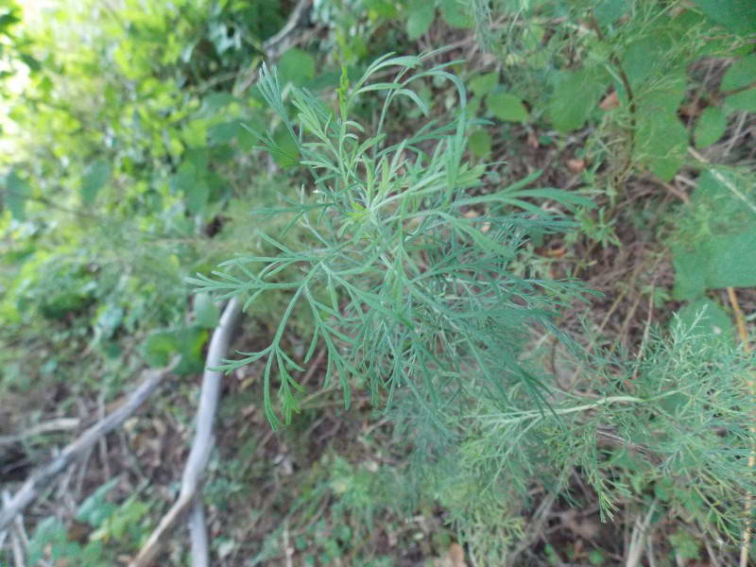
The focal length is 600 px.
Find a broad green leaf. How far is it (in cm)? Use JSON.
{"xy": [661, 128], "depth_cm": 37.6}
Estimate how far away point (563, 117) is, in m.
0.420
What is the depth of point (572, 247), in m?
0.502
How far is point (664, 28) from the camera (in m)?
0.350
